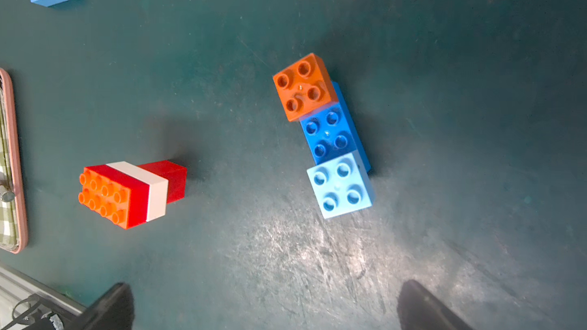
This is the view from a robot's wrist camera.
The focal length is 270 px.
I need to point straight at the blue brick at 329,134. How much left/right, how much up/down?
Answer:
Right by 5.1cm; up by 0.9cm.
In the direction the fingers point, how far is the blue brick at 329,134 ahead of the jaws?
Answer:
11.3cm.
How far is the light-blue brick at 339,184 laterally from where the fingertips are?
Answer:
Right by 5.2cm.
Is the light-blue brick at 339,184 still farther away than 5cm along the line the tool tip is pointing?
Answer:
Yes.
